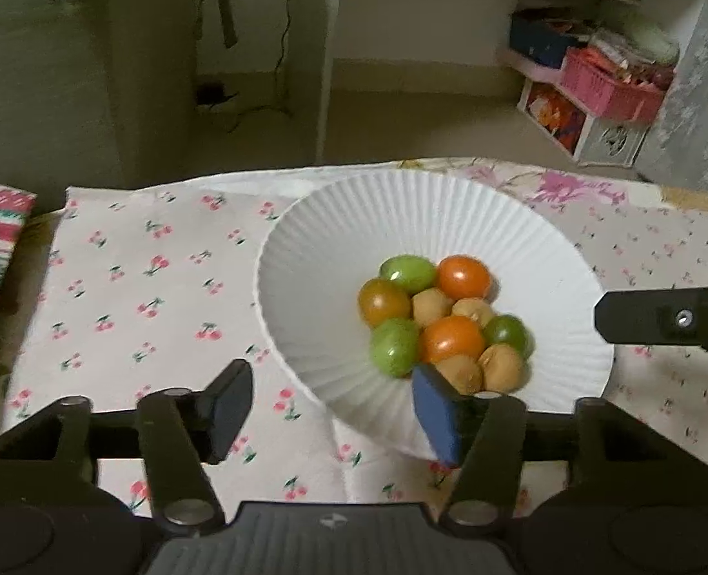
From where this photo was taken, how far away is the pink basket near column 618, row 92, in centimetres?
~98.2 centimeters.
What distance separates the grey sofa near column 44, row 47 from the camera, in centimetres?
~23.4 centimeters.
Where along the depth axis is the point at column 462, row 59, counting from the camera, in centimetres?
~127.8 centimeters.
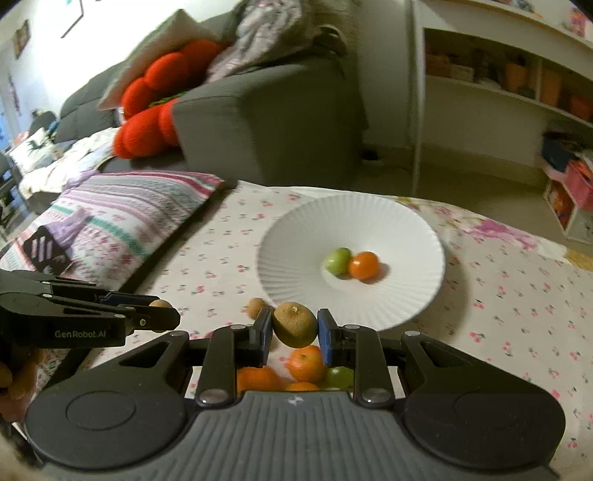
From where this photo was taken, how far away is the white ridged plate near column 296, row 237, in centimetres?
~35.4 centimeters.
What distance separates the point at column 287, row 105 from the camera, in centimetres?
~48.6 centimeters.
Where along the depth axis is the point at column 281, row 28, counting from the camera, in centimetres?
~47.9 centimeters.
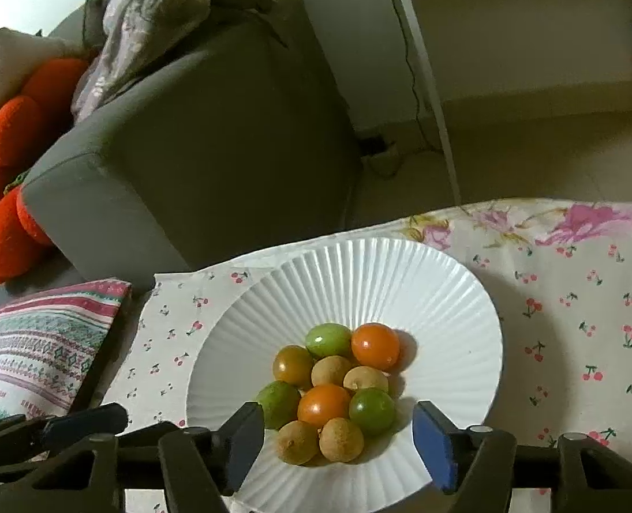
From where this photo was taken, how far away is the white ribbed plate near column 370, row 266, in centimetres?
~32.5 centimeters.
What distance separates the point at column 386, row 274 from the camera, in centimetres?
~31.4 centimeters.
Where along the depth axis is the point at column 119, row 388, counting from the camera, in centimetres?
~38.5 centimeters.
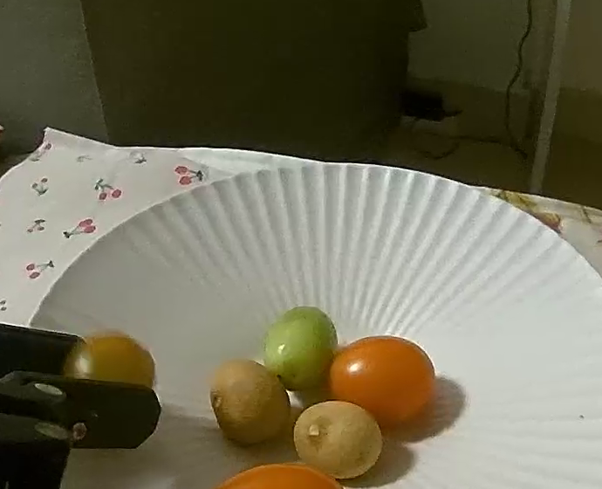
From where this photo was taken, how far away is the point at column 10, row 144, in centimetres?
~42.5 centimeters.
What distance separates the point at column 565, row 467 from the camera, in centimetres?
~17.5 centimeters.
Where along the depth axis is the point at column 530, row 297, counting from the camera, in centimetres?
~23.9 centimeters.
